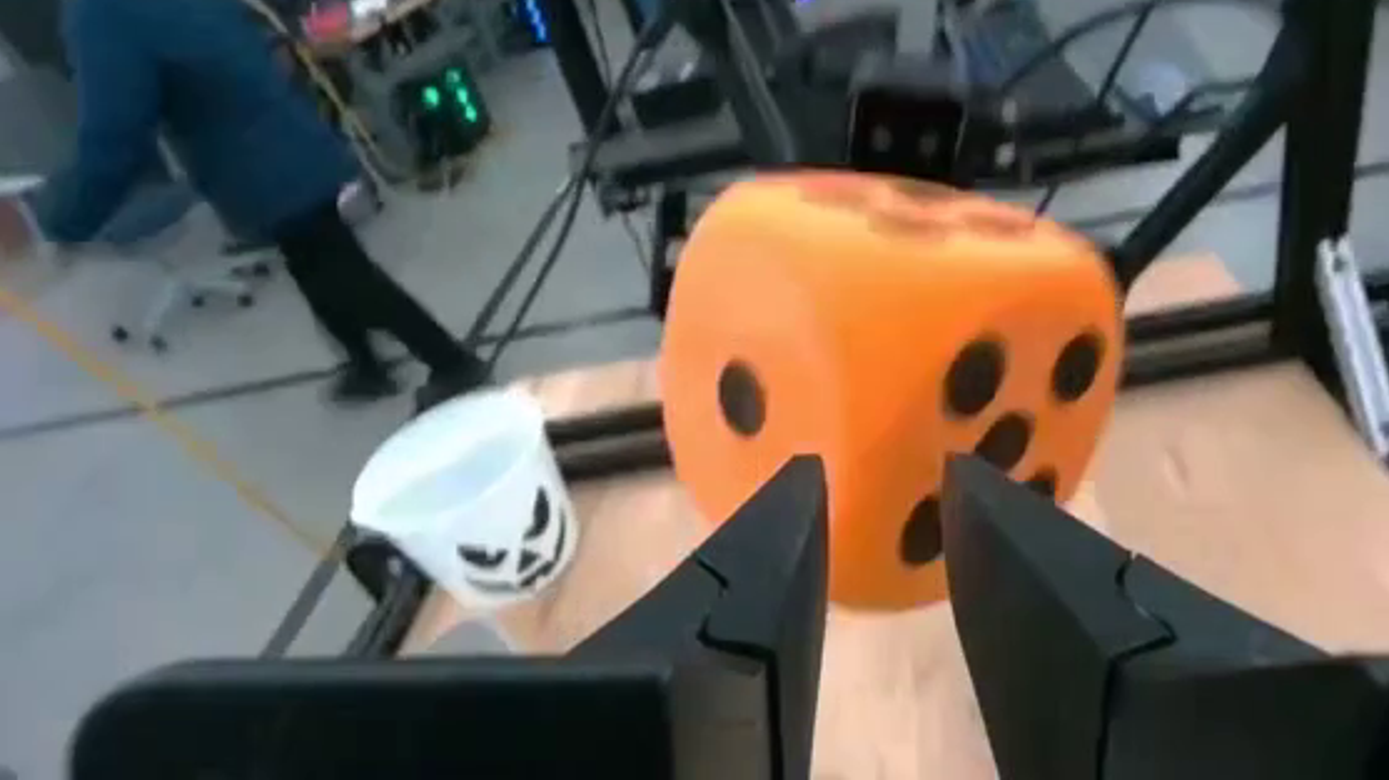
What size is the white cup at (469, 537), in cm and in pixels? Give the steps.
Real span ≈ 16.4 cm
Edge pixels: (430, 412), (492, 610)
Span in pixels = √((492 − 430)² + (610 − 412)²) = 207 px
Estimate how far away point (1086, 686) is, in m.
0.064
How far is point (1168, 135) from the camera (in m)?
0.846
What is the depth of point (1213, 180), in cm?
55.7
